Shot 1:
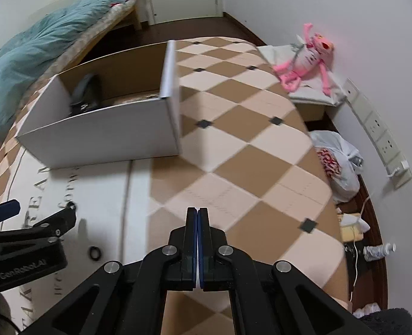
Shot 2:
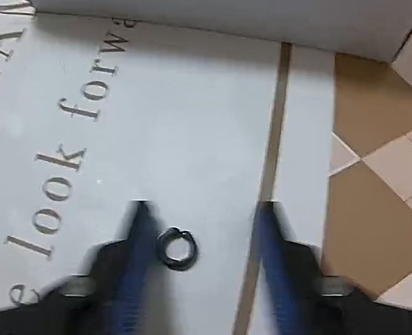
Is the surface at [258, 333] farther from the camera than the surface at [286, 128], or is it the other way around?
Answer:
the surface at [286, 128]
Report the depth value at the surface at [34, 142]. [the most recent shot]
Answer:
approximately 5.7 inches
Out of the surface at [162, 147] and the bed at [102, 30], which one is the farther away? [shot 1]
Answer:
the bed at [102, 30]
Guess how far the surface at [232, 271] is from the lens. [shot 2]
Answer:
approximately 5.0 inches
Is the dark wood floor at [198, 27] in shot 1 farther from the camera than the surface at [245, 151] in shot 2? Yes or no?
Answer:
yes
